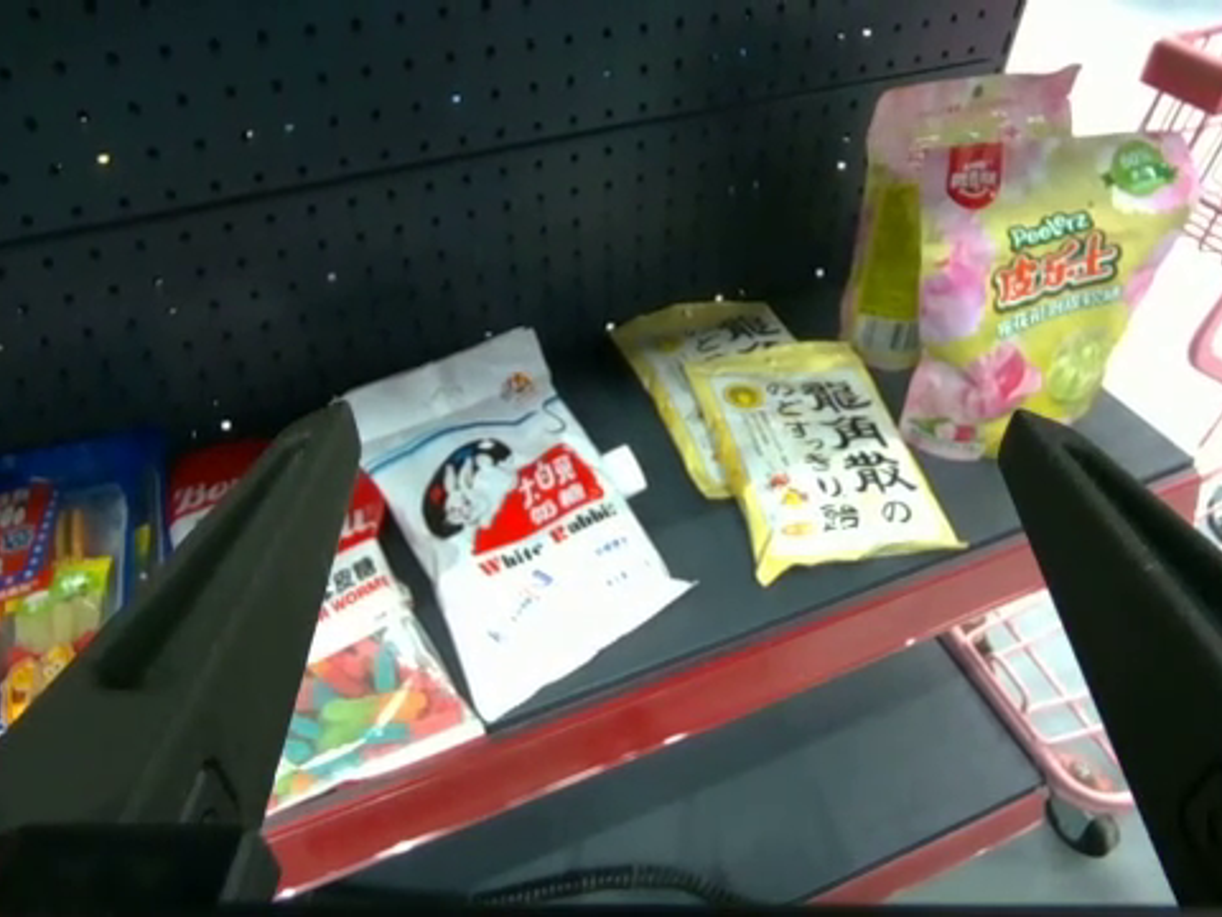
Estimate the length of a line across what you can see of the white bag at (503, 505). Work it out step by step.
Actual size ≈ 12.3 cm
Edges: (421, 557), (594, 450)
Size in the image = √((594 − 421)² + (557 − 450)²) = 203 px
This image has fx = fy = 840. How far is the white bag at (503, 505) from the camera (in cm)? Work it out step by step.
Distance from the camera = focal length × actual size / size in the image = 840 × 12.3 / 203 = 50.9 cm
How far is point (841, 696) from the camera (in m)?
0.891
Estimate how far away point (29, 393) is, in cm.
52.1
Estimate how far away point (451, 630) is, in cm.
46.0
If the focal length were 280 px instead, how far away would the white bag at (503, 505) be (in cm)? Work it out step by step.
Distance from the camera = focal length × actual size / size in the image = 280 × 12.3 / 203 = 17.0 cm
